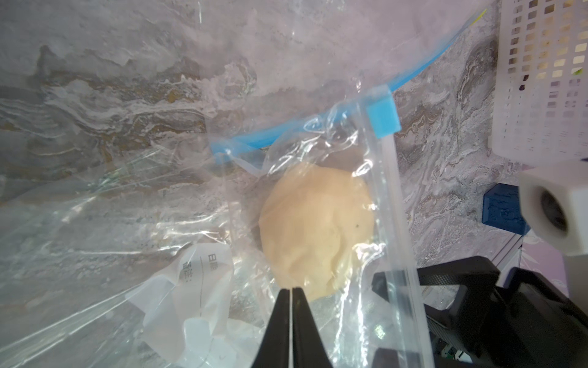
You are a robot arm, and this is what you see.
### Is the gripper going to be short of the white basket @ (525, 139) even after moving 0.09 m in the direction it points? Reply YES or NO.
YES

### How far is the white basket laterally from where the fingertips are?
right by 0.310 m

### In the gripper's frame of reference, is the white basket up or down from the jaws' axis, and how much?
up by 0.010 m

